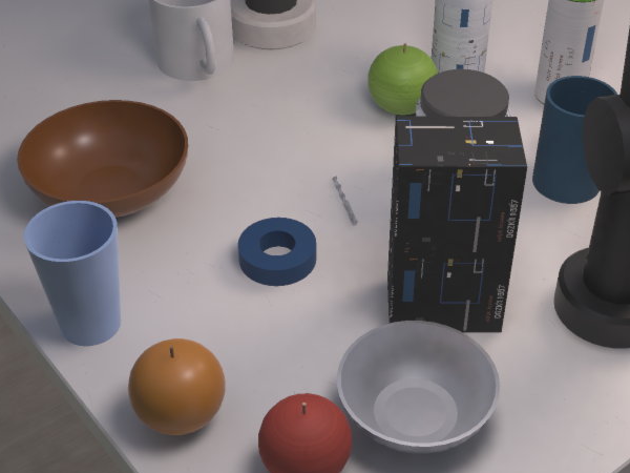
Comparing how far point (x=559, y=212) and point (x=60, y=312) are from the camera, the nearer is point (x=60, y=312).
The bowl at (x=104, y=155) lies at roughly 1049 millimetres from the camera.
Looking through the camera, the mug at (x=565, y=141) is about 955 millimetres away.
